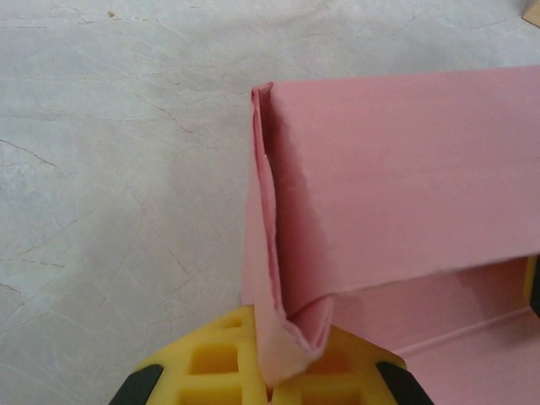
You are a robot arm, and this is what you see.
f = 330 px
Query: Camera distance of the spot at pixel 115,355, in inches? Round it. Just the number.
Result: 5
Query: What is the direct line distance between the spot at pixel 202,100 and the spot at pixel 27,232, in inches? Round it. Just the number.
Result: 4
Query: How far does the camera sit from the spot at pixel 477,334, in inches? Round it. Just the number.
Result: 6
